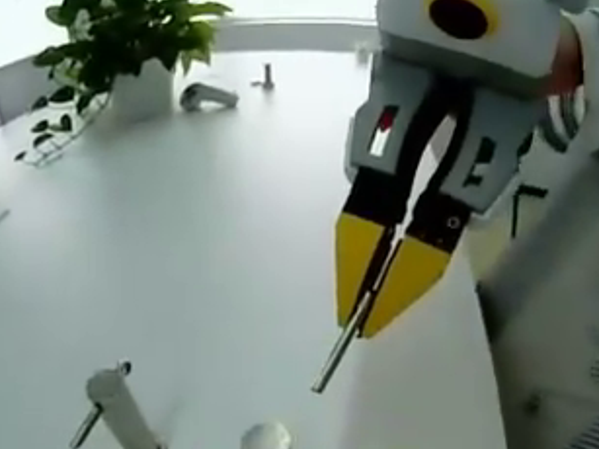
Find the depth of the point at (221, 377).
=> About 24.1cm from the camera.
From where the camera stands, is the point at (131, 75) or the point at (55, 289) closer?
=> the point at (55, 289)
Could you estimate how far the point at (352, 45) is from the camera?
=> Roughly 221.0cm from the viewpoint.
